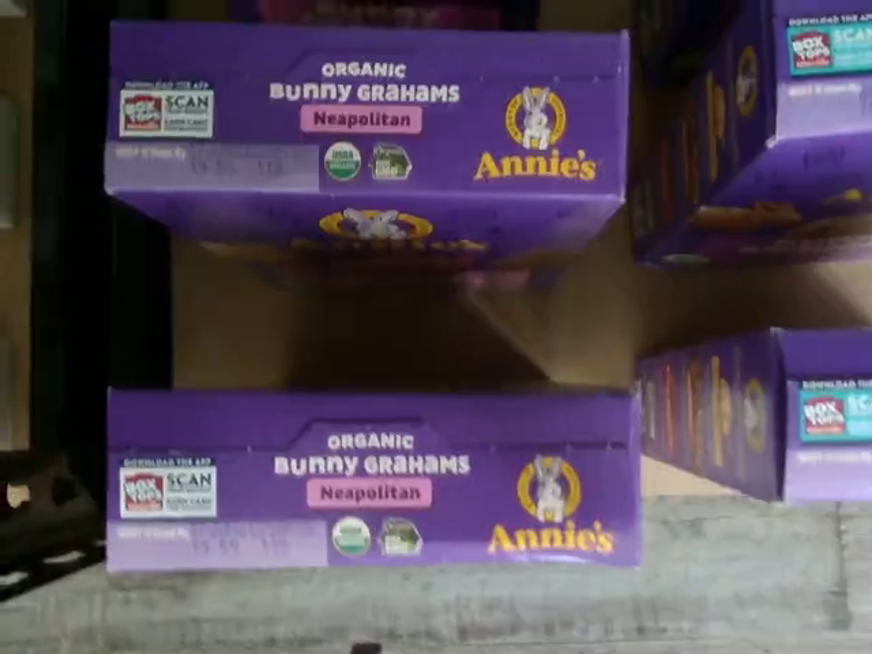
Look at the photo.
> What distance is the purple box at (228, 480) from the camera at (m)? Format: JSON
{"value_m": 0.21}
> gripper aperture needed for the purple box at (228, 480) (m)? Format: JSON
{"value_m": 0.04}
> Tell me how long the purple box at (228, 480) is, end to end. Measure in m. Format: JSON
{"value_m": 0.13}
